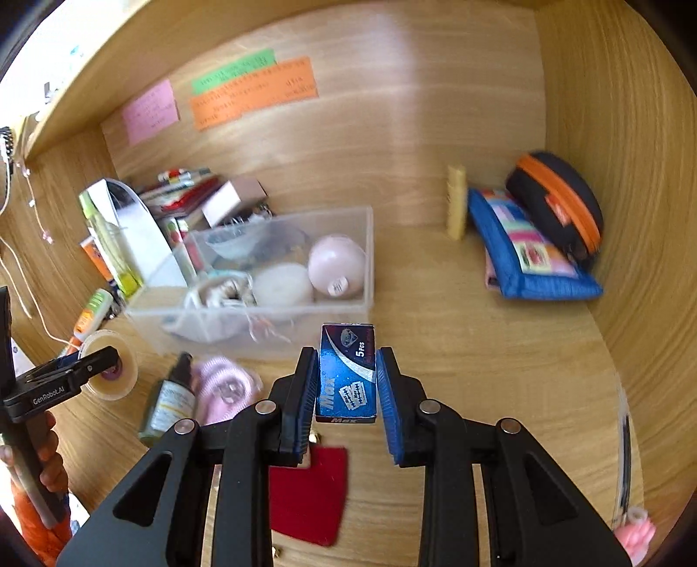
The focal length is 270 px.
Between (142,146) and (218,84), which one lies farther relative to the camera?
(142,146)

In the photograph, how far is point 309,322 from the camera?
0.194 metres

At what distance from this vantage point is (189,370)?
0.199m

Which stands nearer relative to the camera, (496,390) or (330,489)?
(330,489)

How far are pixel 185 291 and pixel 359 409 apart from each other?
313 millimetres

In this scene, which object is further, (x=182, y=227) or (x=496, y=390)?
(x=182, y=227)

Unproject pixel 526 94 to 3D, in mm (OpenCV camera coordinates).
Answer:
(242, -259, 223)

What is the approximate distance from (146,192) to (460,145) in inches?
19.43

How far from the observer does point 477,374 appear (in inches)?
7.72

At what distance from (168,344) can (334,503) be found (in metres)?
0.235

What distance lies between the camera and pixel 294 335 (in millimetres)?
209

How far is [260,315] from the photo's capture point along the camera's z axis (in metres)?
0.192

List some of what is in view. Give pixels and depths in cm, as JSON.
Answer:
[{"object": "red pouch", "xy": [309, 497], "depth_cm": 13.9}, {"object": "blue pouch", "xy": [529, 253], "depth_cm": 20.6}, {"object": "small blue razor-blade box", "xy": [347, 375], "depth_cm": 11.0}, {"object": "pink round case", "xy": [336, 264], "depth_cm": 25.6}, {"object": "dark spray bottle", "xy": [167, 404], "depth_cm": 14.9}]

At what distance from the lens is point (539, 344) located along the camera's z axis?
20.0cm

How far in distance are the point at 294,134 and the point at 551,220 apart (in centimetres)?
33.9

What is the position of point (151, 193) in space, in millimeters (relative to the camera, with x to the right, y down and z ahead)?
(-313, -157, 334)

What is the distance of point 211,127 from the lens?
331 mm

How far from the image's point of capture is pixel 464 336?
22.8 centimetres
